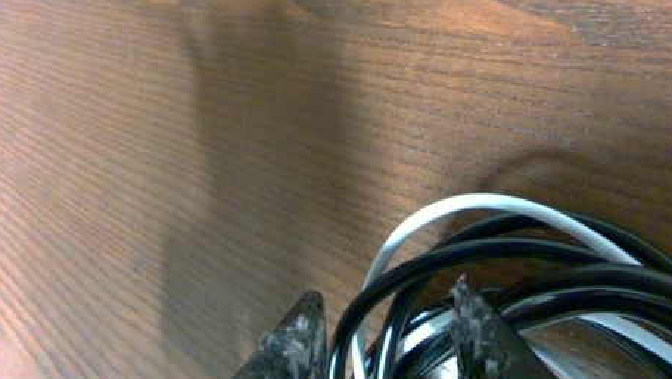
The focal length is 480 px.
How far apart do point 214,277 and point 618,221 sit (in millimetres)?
134

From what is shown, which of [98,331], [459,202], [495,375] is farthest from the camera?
[98,331]

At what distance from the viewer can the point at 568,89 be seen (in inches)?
4.43

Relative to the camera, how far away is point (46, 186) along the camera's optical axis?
25.6 cm

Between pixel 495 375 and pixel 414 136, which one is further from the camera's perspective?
pixel 414 136

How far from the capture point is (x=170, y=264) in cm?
19.4

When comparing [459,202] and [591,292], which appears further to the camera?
[459,202]

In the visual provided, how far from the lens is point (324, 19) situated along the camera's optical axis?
0.159 meters

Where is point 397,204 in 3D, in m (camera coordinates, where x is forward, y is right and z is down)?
(0.138, 0.018, 0.004)

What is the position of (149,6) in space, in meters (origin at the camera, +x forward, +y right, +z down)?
(0.219, -0.083, -0.082)

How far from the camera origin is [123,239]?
21.3 cm

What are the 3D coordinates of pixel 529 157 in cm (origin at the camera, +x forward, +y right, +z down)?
(11.7, 4.9, -0.8)

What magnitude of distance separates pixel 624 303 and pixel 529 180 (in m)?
0.040

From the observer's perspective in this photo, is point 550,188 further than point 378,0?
No

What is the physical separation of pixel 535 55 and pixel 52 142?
0.789ft

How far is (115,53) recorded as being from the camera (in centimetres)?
23.1

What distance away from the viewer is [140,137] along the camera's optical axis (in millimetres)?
212

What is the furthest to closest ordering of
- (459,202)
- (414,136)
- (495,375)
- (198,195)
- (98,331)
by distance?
1. (98,331)
2. (198,195)
3. (414,136)
4. (459,202)
5. (495,375)

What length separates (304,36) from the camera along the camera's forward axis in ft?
0.537

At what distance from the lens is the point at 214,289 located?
17.9cm

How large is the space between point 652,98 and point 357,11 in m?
0.090

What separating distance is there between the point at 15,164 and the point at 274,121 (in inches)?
7.47

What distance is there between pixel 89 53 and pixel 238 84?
110mm
